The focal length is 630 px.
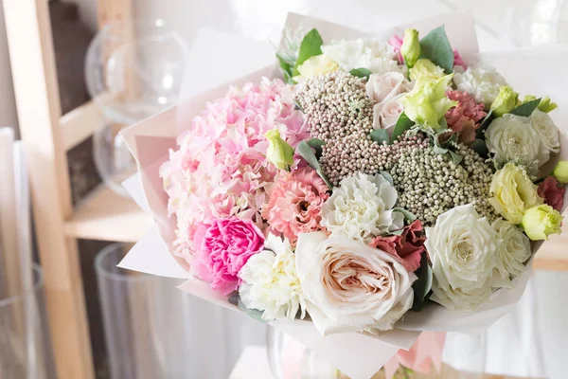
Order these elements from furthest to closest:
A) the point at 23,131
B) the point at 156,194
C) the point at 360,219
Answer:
the point at 23,131 → the point at 156,194 → the point at 360,219

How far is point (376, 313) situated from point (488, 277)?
11 cm

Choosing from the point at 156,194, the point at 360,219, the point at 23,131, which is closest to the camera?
the point at 360,219

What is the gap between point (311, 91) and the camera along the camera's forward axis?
623mm

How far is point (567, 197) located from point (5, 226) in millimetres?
937

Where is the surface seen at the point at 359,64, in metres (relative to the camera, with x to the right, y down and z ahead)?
(0.08, -0.13, 0.66)

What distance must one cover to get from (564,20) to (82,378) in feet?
3.71

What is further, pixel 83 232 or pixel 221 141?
pixel 83 232

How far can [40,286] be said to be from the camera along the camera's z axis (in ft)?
3.98

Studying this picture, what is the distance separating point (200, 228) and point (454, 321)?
0.25 metres

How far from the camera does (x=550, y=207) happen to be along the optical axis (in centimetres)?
55

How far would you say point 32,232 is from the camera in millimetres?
1359

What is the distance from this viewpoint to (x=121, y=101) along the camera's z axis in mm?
1271

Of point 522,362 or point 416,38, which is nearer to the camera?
point 416,38

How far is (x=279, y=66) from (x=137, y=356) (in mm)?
803

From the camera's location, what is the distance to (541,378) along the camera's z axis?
114cm

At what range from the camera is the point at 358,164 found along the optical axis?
0.57 meters

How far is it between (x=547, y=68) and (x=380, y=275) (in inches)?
16.0

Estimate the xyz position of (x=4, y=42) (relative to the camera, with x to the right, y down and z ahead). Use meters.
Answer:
(-0.55, -0.29, 1.24)

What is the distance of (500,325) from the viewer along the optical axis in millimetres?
1197

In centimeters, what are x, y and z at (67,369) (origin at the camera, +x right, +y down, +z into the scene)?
(-44, 37, 129)

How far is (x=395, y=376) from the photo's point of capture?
0.73 meters

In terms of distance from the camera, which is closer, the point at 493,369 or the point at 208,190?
the point at 208,190
